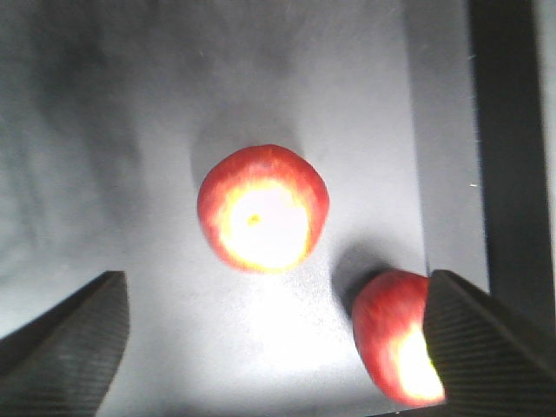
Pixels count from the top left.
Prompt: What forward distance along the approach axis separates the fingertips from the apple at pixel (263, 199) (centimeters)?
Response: 10.0 cm from the fingertips.

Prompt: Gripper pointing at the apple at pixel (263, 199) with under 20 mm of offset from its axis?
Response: yes

